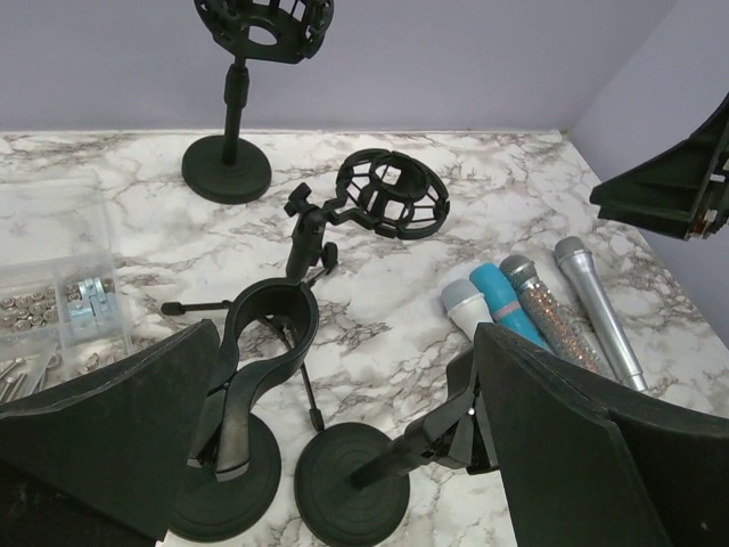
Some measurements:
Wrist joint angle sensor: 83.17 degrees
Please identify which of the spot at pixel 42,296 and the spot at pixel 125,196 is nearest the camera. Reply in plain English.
Depth-wise, of the spot at pixel 42,296 and the spot at pixel 125,196, the nearer is the spot at pixel 42,296.
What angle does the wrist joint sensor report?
83.17 degrees
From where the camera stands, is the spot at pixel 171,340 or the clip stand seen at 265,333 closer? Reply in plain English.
Of the spot at pixel 171,340 and the clip stand seen at 265,333, nearest the camera position is the spot at pixel 171,340.
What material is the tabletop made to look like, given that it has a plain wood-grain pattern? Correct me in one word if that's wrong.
Marble
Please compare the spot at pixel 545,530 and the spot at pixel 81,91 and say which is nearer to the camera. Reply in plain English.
Of the spot at pixel 545,530 and the spot at pixel 81,91, nearest the camera position is the spot at pixel 545,530.
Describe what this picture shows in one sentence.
Black stands with round bases or tripod legs, some with ring or basket-shaped holders, stand on a light veined tabletop beside a row of microphones and a clear box of small metal parts, with dark gripper parts at the edges of the view.
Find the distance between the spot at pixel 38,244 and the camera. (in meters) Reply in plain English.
The distance from the camera to the spot at pixel 38,244 is 0.45 m.
